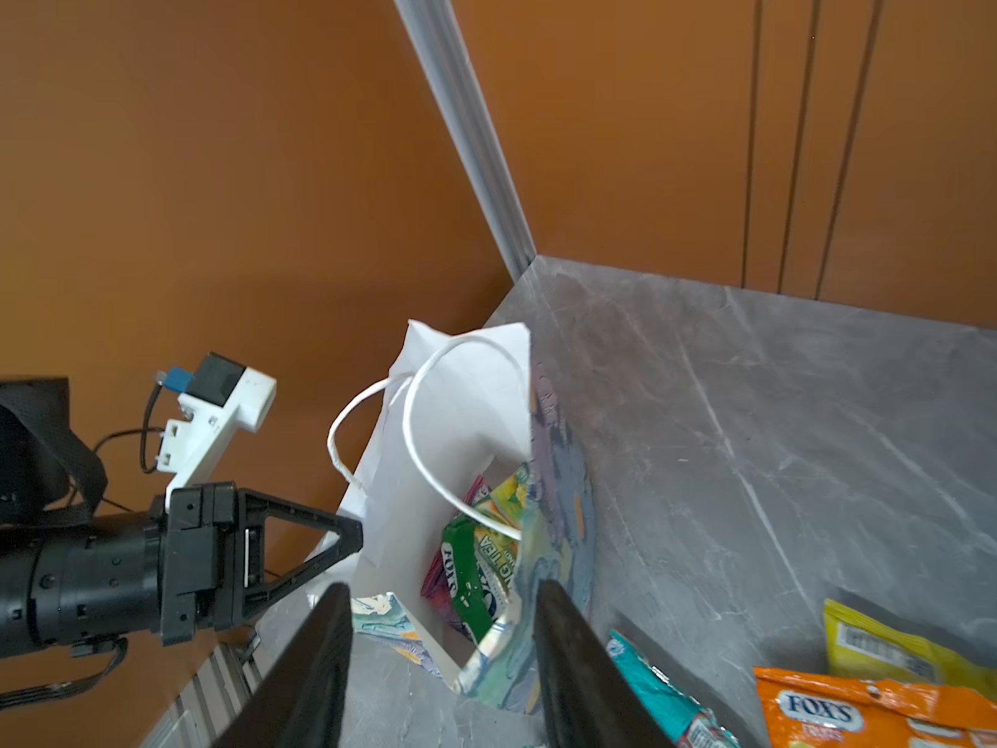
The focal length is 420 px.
Q: Which direction, left or right, aligns the end effector with the yellow packet at <869, 650>?
[1] left [2] right
A: [2] right
Q: how far forward along the approach axis is the yellow packet at <869, 650> relative to the finger tips
[1] 47 centimetres [2] 12 centimetres [3] 24 centimetres
A: [2] 12 centimetres
Q: how much do we translate the arm in the plane perpendicular to the gripper's axis to target the orange packet at <819, 710>
[1] left: 25 centimetres / down: 23 centimetres [2] right: 25 centimetres / up: 23 centimetres [3] right: 25 centimetres / down: 23 centimetres [4] left: 25 centimetres / up: 23 centimetres
A: [3] right: 25 centimetres / down: 23 centimetres
